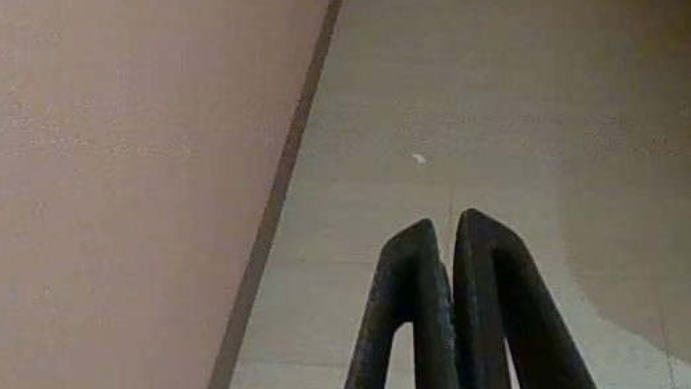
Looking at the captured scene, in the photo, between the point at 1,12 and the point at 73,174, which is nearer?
the point at 1,12

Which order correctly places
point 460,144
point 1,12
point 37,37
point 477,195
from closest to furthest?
point 1,12 → point 37,37 → point 477,195 → point 460,144

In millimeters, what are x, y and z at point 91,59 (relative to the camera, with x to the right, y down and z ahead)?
(-198, -104, 698)

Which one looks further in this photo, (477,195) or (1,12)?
(477,195)

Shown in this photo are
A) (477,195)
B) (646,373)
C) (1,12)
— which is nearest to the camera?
(1,12)

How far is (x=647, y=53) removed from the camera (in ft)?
5.343

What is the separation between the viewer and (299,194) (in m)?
1.367

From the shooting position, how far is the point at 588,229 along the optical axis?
1.270m

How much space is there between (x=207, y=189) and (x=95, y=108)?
1.019 ft

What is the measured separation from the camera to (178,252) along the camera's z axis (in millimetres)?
908

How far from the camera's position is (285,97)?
4.517ft

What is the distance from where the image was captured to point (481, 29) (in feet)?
5.673

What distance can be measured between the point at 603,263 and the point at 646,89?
46.5 cm

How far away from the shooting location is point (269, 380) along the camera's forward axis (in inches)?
42.78

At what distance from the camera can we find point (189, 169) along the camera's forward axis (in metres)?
0.941

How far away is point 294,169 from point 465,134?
11.53 inches

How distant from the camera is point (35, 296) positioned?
0.616m

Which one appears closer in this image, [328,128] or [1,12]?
[1,12]

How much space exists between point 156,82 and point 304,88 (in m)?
0.686

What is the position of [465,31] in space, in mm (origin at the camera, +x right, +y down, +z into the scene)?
(234, -313, 1723)

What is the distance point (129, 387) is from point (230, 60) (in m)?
0.450

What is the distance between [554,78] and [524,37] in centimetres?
14.8

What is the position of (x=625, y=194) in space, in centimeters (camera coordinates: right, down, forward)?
(42.7, 0.1, 132.4)
